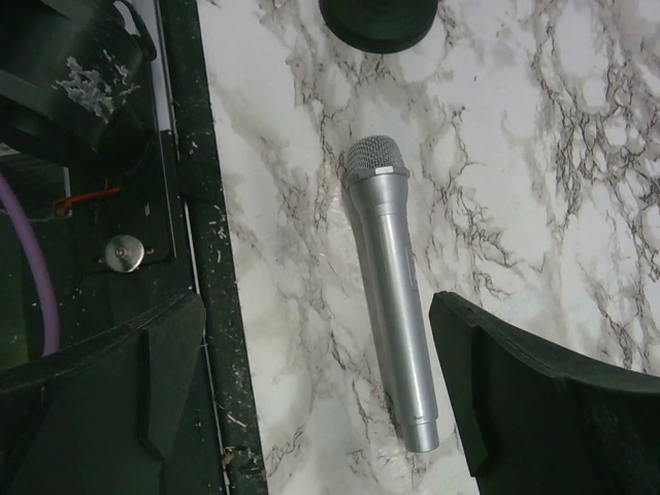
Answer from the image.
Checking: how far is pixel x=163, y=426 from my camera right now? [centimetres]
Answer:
about 11.2 cm
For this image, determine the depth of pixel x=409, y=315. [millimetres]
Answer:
about 294 mm
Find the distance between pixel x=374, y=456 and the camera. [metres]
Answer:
about 0.304 m
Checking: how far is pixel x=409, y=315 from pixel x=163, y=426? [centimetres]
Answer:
about 20.9 cm
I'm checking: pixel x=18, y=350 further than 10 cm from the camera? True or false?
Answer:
true
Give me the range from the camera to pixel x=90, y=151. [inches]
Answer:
about 9.0 in
